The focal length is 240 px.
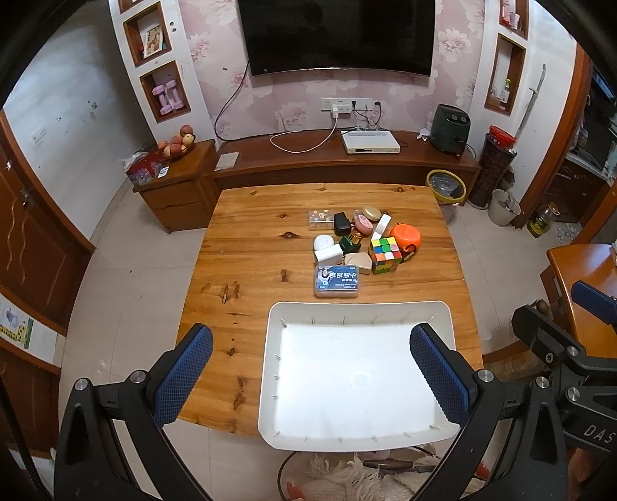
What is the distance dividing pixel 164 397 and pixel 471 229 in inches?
68.13

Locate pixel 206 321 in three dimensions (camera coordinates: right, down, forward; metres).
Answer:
(-0.219, 0.134, 0.459)

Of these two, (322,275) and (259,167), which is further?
(259,167)

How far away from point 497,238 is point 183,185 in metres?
2.05

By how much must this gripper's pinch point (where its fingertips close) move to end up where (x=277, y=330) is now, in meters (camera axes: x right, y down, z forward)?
(-0.057, 0.092, 0.272)

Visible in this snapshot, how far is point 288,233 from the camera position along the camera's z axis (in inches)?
22.54

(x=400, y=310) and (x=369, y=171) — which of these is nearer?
(x=400, y=310)

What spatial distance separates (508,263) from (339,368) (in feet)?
4.91

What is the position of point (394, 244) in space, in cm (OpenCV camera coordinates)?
(17.6, -2.9, 47.1)

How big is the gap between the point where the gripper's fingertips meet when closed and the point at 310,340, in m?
0.32

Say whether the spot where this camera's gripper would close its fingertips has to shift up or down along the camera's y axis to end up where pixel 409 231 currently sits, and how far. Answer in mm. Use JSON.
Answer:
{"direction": "up", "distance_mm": 96}

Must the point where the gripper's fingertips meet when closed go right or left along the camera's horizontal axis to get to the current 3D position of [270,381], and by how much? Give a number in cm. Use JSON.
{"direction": "left", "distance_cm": 6.3}

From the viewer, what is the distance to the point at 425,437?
0.27 meters

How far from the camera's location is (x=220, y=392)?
1.232ft

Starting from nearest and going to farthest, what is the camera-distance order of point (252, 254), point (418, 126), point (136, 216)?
point (252, 254)
point (418, 126)
point (136, 216)

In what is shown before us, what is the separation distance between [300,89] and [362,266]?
49.63 inches

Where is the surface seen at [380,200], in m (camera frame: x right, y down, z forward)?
(0.196, -0.159, 0.619)

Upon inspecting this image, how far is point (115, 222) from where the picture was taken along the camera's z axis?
1.69 m

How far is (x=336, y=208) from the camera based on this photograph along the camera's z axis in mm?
610

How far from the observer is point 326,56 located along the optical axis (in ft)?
3.10

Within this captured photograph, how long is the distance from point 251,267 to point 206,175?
0.98 metres

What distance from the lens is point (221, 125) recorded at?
1.35 meters

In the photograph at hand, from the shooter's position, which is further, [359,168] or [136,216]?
[136,216]

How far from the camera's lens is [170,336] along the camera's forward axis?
1.09 meters

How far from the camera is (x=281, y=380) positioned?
38.5 centimetres

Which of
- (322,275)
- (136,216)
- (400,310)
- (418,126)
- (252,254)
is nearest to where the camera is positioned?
(400,310)

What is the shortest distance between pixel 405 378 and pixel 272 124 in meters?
1.56
